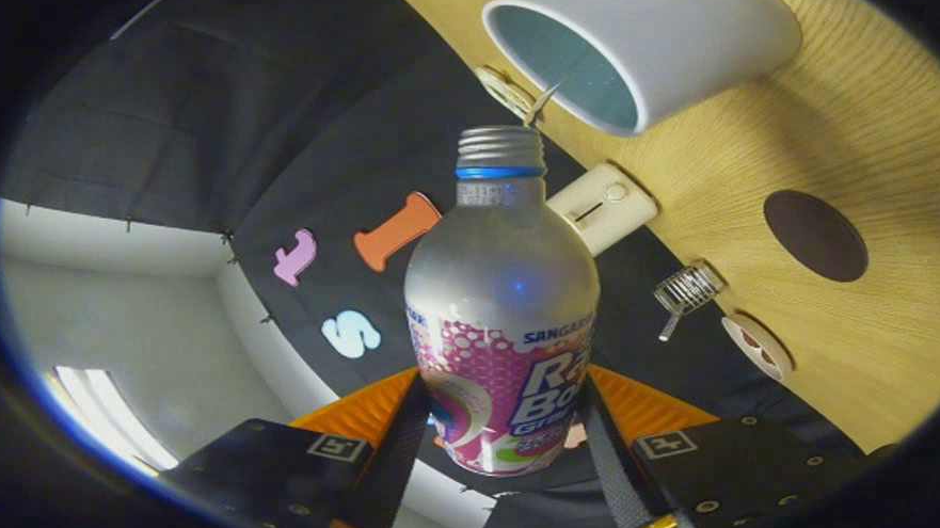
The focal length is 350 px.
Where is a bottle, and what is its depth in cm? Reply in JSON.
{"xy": [499, 286], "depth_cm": 9.1}
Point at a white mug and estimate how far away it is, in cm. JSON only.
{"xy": [651, 30], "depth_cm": 6.3}
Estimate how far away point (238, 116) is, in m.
0.596
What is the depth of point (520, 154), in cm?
9.8
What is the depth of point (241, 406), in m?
1.129
